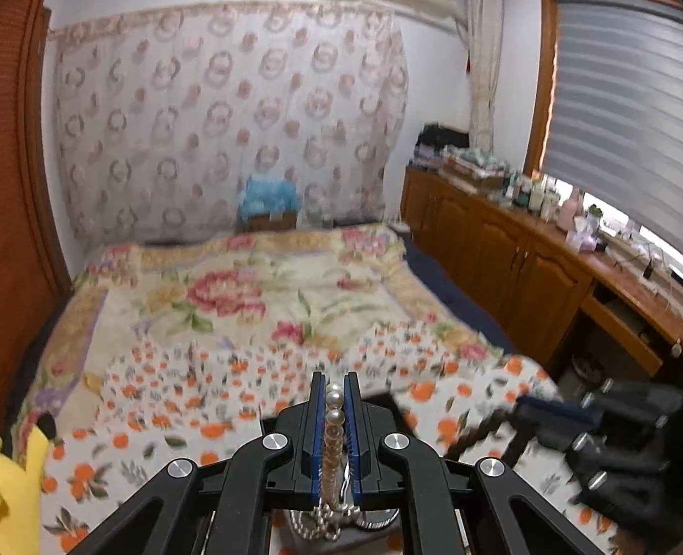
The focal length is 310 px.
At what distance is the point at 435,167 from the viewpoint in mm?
1929

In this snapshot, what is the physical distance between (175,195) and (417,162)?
166.8 cm

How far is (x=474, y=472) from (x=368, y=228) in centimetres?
144.4

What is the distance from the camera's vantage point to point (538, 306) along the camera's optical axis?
4.067 feet

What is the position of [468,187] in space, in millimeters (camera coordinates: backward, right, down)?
(-1637, 735, -534)

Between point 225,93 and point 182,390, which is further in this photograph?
point 225,93

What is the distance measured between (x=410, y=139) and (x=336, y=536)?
2289 millimetres

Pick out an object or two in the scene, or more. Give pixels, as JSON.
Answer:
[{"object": "white pearl necklace", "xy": [334, 408]}]

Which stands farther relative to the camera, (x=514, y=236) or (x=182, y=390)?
(x=514, y=236)

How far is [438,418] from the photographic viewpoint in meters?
0.317

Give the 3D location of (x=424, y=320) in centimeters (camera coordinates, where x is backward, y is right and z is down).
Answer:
(-94.8, 26.4, 13.3)

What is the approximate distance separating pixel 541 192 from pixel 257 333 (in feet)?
5.416

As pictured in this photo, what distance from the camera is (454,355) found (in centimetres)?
81.1

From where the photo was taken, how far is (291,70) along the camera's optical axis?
156.2 cm

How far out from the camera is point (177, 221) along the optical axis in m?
1.771

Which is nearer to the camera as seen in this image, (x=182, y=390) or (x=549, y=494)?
(x=549, y=494)

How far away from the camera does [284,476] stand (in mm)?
66

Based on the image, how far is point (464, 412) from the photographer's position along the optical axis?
326 millimetres
